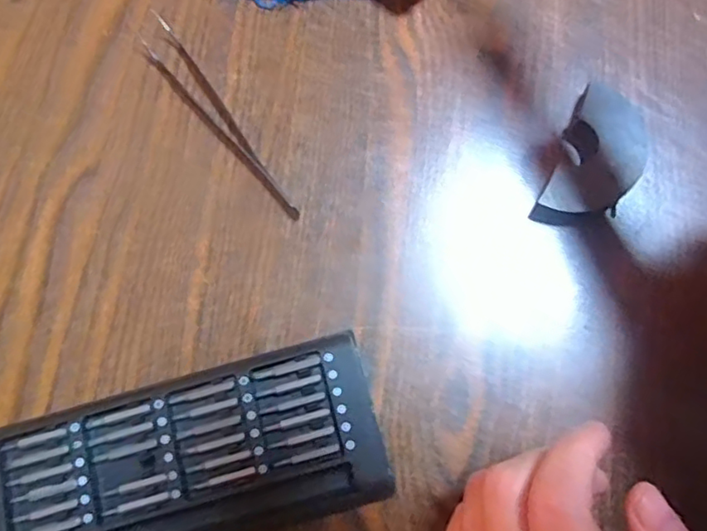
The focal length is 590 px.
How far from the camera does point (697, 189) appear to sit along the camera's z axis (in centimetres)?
25.8

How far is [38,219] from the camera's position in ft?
0.894

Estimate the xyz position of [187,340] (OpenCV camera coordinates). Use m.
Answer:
(-0.071, 0.032, 0.259)

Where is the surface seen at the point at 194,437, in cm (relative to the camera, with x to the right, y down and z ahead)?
(-6.3, 6.8, 24.0)

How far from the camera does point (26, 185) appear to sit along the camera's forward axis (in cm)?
27.7

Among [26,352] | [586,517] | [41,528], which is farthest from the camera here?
[26,352]

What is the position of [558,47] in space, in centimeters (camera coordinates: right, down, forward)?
(9.7, -10.4, 27.6)

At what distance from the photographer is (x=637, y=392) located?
25.0cm

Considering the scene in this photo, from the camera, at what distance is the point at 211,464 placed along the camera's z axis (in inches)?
9.30

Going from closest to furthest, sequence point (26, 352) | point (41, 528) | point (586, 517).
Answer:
point (586, 517) → point (41, 528) → point (26, 352)

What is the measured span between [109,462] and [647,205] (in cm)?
24.9

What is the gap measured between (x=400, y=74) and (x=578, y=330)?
0.463ft

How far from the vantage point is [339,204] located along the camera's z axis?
26.7 cm

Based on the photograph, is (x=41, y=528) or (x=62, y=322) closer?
(x=41, y=528)

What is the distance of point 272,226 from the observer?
26.8 cm

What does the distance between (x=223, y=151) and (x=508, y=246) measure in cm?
13.7

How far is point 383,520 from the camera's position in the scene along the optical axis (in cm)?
24.3

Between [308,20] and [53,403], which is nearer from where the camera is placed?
[53,403]

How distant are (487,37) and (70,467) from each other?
25.9cm

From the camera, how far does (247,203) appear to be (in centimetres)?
27.0

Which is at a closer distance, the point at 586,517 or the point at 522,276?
the point at 586,517

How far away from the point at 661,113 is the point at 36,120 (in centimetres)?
29.1

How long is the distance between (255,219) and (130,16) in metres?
0.122
